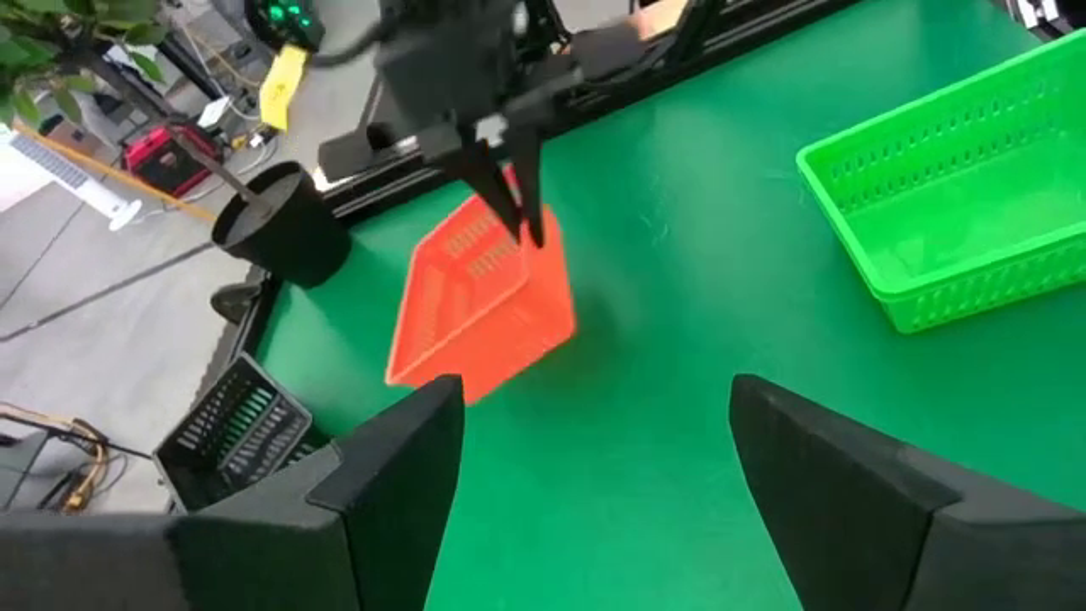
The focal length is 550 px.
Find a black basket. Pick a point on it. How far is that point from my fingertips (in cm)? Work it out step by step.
Where the fingertips would meet: at (598, 408), depth ≈ 11.0 cm
Black basket: at (246, 433), depth ≈ 51.0 cm
Ahead = object depth - fingertip depth = 51.0 - 11.0 = 40.0 cm
Right of the fingertips ≈ -29.1 cm
Down from the fingertips ≈ 9.4 cm
Total distance = √(ahead² + right² + down²) = √(40.0² + (-29.1)² + 9.4²) = 50.4 cm
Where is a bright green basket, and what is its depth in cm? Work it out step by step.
Position in the image: (947, 184)
Opposite edges: (939, 92), (1026, 296)
Size in pixels = √((1026 - 939)² + (296 - 92)²) = 222 px
Actual size ≈ 12.1 cm
Depth = focal length × actual size / size in pixels = 550 × 12.1 / 222 = 30.0 cm
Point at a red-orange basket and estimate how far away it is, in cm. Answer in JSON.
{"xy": [487, 316], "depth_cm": 30.9}
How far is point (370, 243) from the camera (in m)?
0.620
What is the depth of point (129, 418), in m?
2.462
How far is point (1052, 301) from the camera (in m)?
0.280
